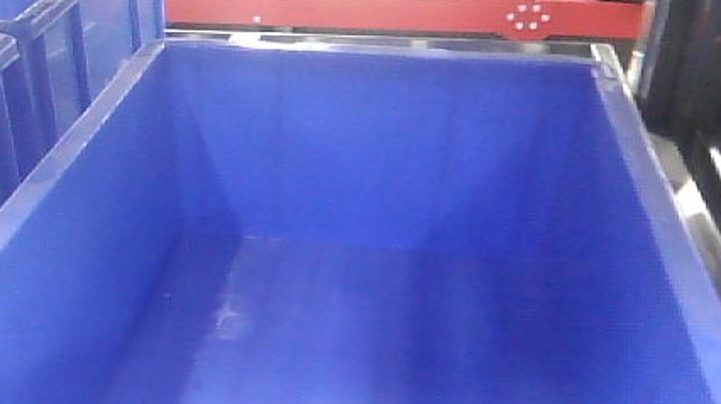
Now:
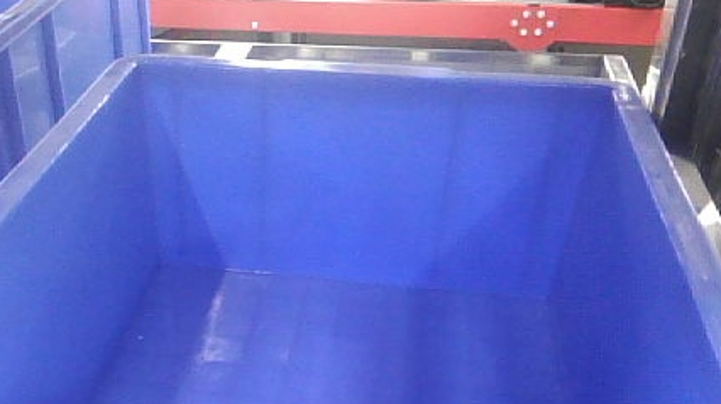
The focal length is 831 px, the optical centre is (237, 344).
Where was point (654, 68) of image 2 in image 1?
[637, 53]
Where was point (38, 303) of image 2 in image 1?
[84, 254]
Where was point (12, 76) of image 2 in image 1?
[45, 60]
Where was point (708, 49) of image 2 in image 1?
[687, 37]
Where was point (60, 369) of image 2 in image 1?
[100, 316]
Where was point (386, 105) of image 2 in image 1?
[390, 84]
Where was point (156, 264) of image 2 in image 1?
[179, 232]
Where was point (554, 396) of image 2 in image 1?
[540, 344]
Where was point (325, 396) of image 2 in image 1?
[335, 345]
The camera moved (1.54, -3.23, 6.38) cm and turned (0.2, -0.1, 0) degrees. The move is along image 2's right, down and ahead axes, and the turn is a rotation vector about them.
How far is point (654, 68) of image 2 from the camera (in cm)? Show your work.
Same point in image 1: (637, 53)
Lens distortion: small
Without the rotation = (637, 53) rotated by (-0.2, 0.1, 0) degrees = (638, 56)
Parallax in x = 638 - 654 = -16 px
Pixels from centre = 638 - 237 = 401 px
Depth = (focal length · move right - pixels from centre · move ahead) / parallax = (831 · 1.54 - 401 · 6.38) / (-16) = (1279.74 - 2558.38) / (-16) = -1278.64 / (-16) = 79.9 cm
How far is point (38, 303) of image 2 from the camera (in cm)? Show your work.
Same point in image 1: (84, 254)
Lens distortion: small
Without the rotation = (84, 254) rotated by (-0.2, 0.1, 0) degrees = (86, 257)
Parallax in x = 86 - 38 = 48 px
Pixels from centre = 86 - 237 = -151 px
Depth = (focal length · move right - pixels from centre · move ahead) / parallax = (831 · 1.54 - (-151) · 6.38) / 48 = (1279.74 - (-963.38)) / 48 = 2243.12 / 48 = 46.7 cm
